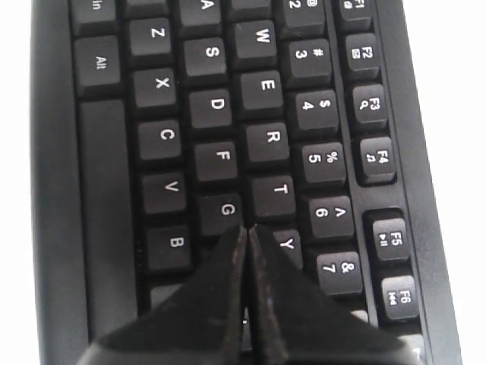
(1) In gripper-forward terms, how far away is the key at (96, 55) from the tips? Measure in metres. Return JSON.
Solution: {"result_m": 0.039}
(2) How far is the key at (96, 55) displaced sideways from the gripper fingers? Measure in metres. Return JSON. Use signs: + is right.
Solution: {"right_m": -0.053}
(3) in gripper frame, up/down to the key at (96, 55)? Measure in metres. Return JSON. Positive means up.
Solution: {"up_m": 0.064}
